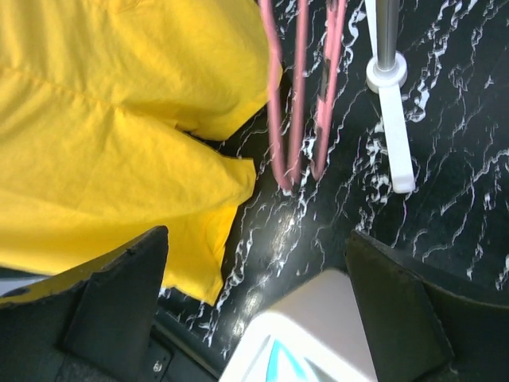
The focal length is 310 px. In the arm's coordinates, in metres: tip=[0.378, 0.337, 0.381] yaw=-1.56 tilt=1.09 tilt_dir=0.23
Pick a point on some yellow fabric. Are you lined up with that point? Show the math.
Yellow fabric: pixel (105, 79)
Going straight down, the gripper lands at: (348, 243)
Offset right in the picture ≈ -0.205 m
Offset up in the picture ≈ 0.172 m
Picture right, in the arm's axes = (cos(yaw), sin(yaw)) = (cos(-1.56), sin(-1.56)) = (0.011, -1.000)
Picture up, in the arm's axes = (-sin(yaw), cos(yaw)) = (1.000, 0.011)
Move = offset right × picture right + offset up × picture up = -0.205 × (0.011, -1.000) + 0.172 × (1.000, 0.011) = (0.170, 0.207) m
Goal = tip + move = (0.378, 0.337) + (0.170, 0.207) = (0.548, 0.544) m
Distance to move = √(0.170² + 0.207²) = 0.268 m
Lined up (within 0.02 m)? 0.268 ≥ 0.02, so no
